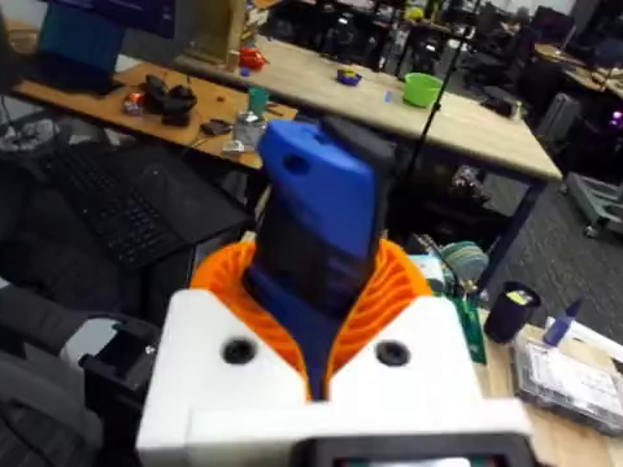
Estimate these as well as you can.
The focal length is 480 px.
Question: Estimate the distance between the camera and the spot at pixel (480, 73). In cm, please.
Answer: 645

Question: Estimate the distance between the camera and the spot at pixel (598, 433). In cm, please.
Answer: 77

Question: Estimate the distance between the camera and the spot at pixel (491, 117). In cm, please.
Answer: 272

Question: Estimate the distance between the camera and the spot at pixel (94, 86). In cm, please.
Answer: 164

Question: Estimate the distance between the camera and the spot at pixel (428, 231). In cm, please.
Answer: 241

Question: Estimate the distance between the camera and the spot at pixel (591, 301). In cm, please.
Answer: 280

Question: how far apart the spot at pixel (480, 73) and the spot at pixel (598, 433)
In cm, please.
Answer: 646

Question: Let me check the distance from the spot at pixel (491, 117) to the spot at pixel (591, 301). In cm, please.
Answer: 122

